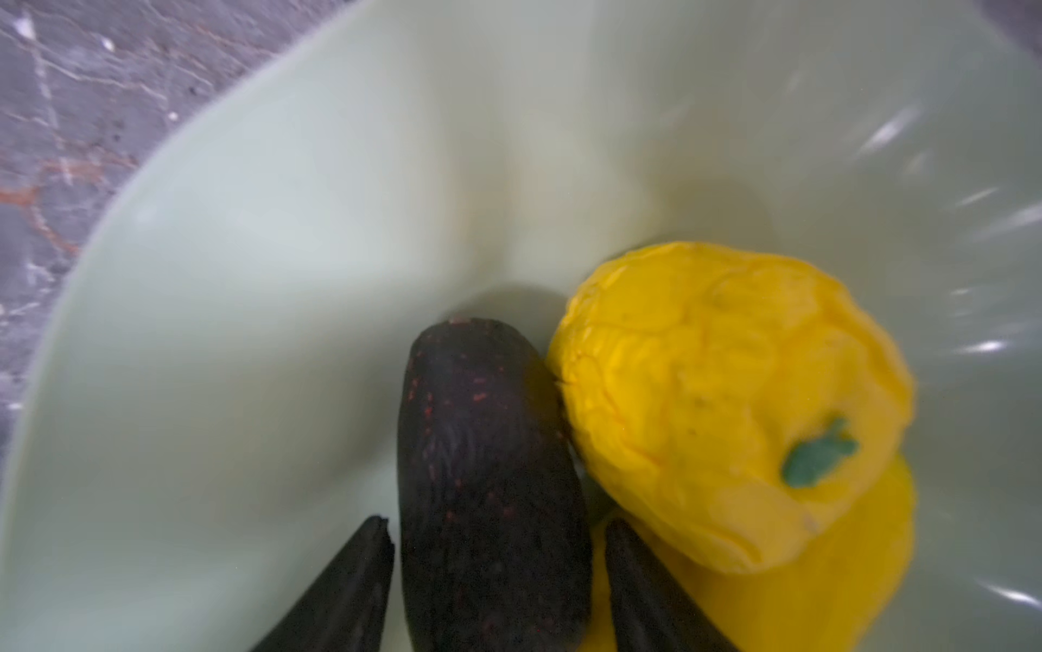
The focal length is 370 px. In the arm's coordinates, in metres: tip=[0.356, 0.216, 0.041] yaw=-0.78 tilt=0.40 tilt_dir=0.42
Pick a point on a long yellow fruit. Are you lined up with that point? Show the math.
Long yellow fruit: at (828, 571)
Spot straight below the gripper: (501, 532)
Gap right in the image ~ 0.069 m
Gap up in the image ~ 0.000 m
Image right, in the arm's axes = (cos(yaw), sin(yaw)) = (cos(-0.78), sin(-0.78)) = (0.711, -0.703)
Image up, in the arm's axes = (-sin(yaw), cos(yaw)) = (0.703, 0.711)
Move = gap right * image right + gap up * image up = 0.069 * (0.711, -0.703) + 0.000 * (0.703, 0.711) = (0.049, -0.049) m
Target = tip + move = (0.356, 0.216) + (0.049, -0.049) = (0.405, 0.167) m
Length of the move = sqrt(0.049**2 + (-0.049)**2) = 0.069 m
Lined up (within 0.02 m)? 0.069 >= 0.02, so no
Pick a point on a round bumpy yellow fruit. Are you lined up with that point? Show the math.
Round bumpy yellow fruit: at (721, 395)
Spot straight below the gripper: (501, 532)
Gap right in the image ~ 0.038 m
Gap up in the image ~ 0.039 m
Image right, in the arm's axes = (cos(yaw), sin(yaw)) = (cos(-0.78), sin(-0.78)) = (0.711, -0.703)
Image up, in the arm's axes = (-sin(yaw), cos(yaw)) = (0.703, 0.711)
Move = gap right * image right + gap up * image up = 0.038 * (0.711, -0.703) + 0.039 * (0.703, 0.711) = (0.054, 0.001) m
Target = tip + move = (0.356, 0.216) + (0.054, 0.001) = (0.410, 0.217) m
Length of the move = sqrt(0.054**2 + 0.001**2) = 0.054 m
Lined up (within 0.02 m)? 0.054 >= 0.02, so no
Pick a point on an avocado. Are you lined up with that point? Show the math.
Avocado: at (490, 451)
Spot straight below the gripper: (501, 532)
Gap right in the image ~ -0.004 m
Gap up in the image ~ 0.025 m
Image right, in the arm's axes = (cos(yaw), sin(yaw)) = (cos(-0.78), sin(-0.78)) = (0.711, -0.703)
Image up, in the arm's axes = (-sin(yaw), cos(yaw)) = (0.703, 0.711)
Move = gap right * image right + gap up * image up = -0.004 * (0.711, -0.703) + 0.025 * (0.703, 0.711) = (0.015, 0.021) m
Target = tip + move = (0.356, 0.216) + (0.015, 0.021) = (0.371, 0.237) m
Length of the move = sqrt(0.015**2 + 0.021**2) = 0.026 m
Lined up (within 0.02 m)? 0.026 >= 0.02, so no
